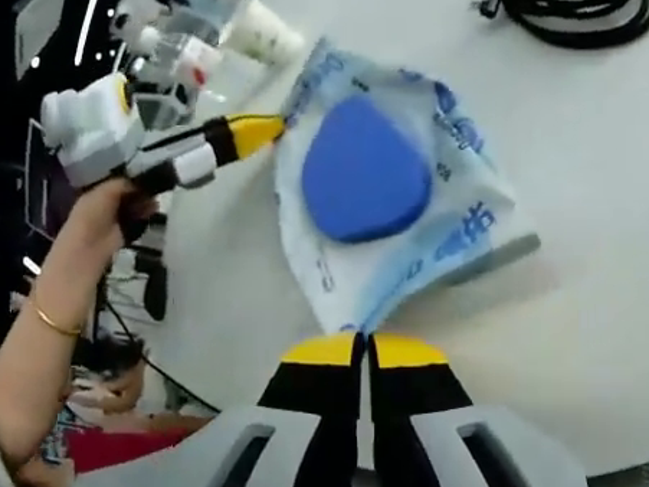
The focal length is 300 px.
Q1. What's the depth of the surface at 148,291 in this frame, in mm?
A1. 459 millimeters

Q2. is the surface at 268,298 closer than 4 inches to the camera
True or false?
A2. false

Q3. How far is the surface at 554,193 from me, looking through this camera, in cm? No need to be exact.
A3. 10 centimeters

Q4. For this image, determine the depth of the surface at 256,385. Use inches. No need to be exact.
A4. 9 inches

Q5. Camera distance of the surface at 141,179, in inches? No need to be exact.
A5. 7 inches

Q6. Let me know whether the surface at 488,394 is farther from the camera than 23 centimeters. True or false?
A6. false

